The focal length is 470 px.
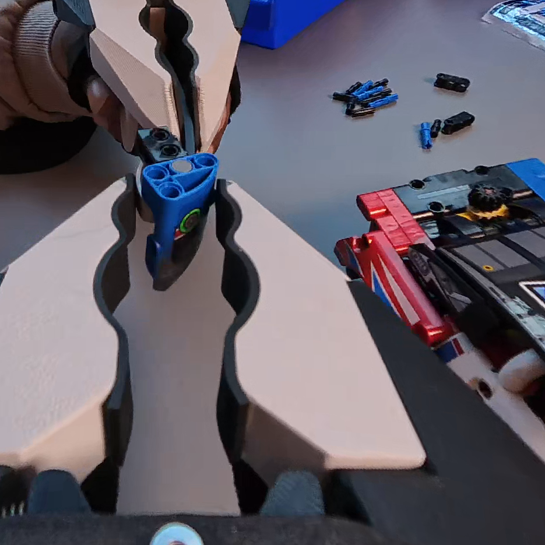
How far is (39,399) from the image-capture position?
66 millimetres

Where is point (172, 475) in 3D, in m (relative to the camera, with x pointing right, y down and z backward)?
(-0.044, 0.083, -0.198)

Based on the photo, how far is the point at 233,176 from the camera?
1.037 feet

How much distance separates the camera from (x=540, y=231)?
8.00 inches

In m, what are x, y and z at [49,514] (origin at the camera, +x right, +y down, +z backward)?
(-0.026, 0.027, -0.052)

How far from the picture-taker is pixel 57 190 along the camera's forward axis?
0.307m

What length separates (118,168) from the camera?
322 millimetres

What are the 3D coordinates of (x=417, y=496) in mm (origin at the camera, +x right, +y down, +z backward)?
(17, 27, -67)

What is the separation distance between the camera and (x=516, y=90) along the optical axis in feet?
1.228

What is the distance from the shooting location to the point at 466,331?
184mm

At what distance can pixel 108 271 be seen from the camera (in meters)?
0.092

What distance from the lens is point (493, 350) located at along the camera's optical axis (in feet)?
0.611
